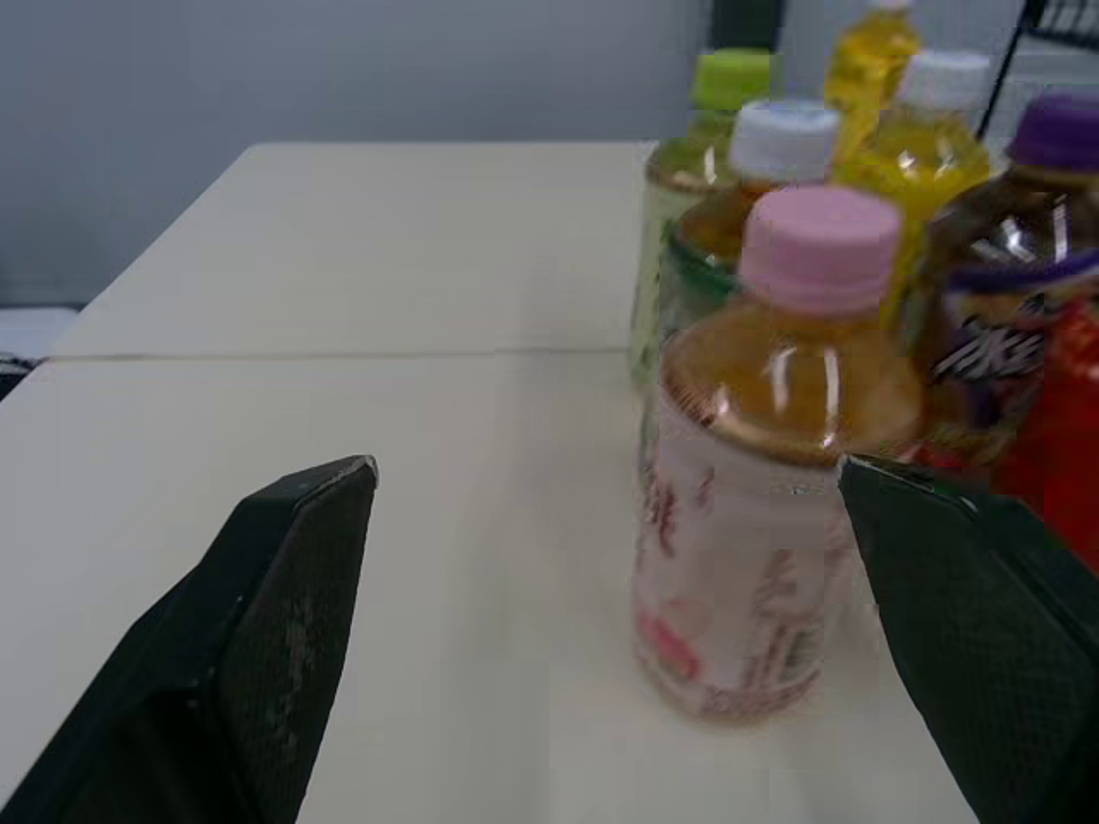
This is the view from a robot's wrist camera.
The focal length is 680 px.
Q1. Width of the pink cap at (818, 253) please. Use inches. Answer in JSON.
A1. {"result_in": 1.2}

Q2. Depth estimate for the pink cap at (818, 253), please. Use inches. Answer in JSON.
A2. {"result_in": 5.3}

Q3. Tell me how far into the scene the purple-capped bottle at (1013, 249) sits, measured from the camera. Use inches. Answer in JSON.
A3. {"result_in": 8.4}

